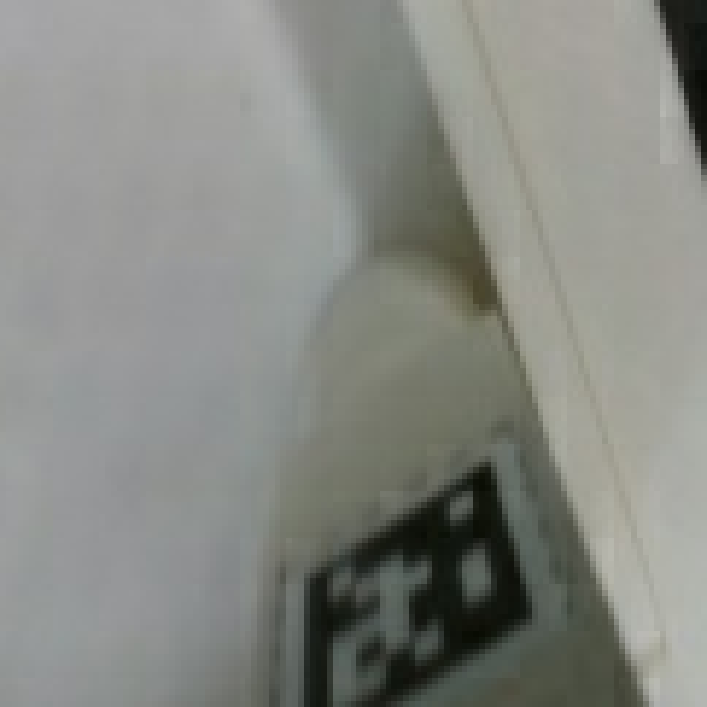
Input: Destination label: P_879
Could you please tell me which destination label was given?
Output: The destination label given is P_879.
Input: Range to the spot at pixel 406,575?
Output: 89 mm.
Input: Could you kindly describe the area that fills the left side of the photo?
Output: The left side is filled by a plain, pale greyish-white area that looks out of focus.
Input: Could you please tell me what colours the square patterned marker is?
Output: The patterned marker is black and white.
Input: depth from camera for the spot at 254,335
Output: 145 mm.
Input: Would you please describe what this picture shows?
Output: This is a blurry close-up of a pale, rounded object bearing a square patterned marker, beside a slanted, pale, straight-edged piece and a plain pale area on the left.
